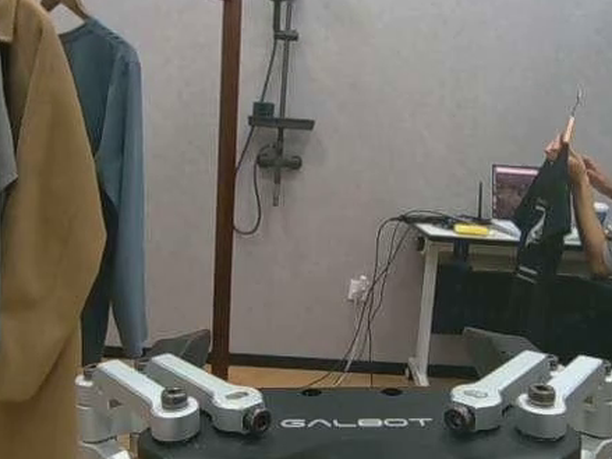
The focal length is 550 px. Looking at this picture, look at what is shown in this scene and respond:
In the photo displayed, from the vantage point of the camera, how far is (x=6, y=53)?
94.3cm

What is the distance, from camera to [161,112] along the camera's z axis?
2389 millimetres

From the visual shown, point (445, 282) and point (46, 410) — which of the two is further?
point (445, 282)

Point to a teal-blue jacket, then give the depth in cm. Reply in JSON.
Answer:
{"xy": [115, 170], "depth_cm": 107.4}

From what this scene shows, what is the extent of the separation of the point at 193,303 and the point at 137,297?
1.445 metres

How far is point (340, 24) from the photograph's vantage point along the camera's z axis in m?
2.343

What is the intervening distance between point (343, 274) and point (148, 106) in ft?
3.734

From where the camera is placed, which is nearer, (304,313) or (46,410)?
(46,410)

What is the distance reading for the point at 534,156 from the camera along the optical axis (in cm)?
242.8

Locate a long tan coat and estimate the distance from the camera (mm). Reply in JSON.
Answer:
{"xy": [36, 235], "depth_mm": 921}

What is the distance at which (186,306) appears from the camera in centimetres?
252.0

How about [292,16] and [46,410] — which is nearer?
[46,410]

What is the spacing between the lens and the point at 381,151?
2427 millimetres

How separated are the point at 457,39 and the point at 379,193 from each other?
74.7 cm

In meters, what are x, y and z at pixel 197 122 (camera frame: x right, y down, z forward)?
(-0.474, -0.470, 2.397)

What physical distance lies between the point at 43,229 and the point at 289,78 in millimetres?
1632

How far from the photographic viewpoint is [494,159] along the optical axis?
2440 mm

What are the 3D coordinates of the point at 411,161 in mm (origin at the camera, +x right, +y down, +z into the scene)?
(472, -304, 2436)

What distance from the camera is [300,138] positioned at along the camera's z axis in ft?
7.921
